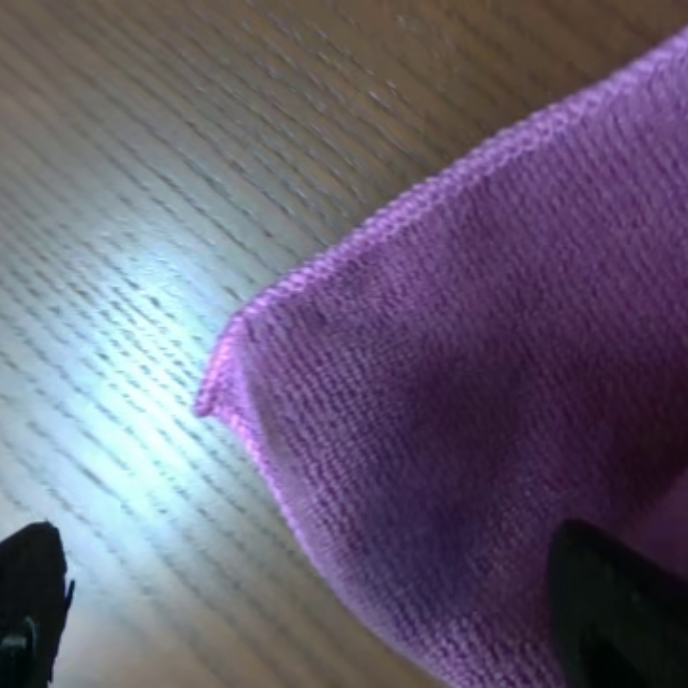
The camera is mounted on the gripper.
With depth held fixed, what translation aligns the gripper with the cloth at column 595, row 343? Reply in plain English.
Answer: 5.2 centimeters to the right and 2.6 centimeters up in the gripper's own frame.
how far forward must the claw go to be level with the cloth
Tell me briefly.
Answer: Roughly 2.7 centimeters.
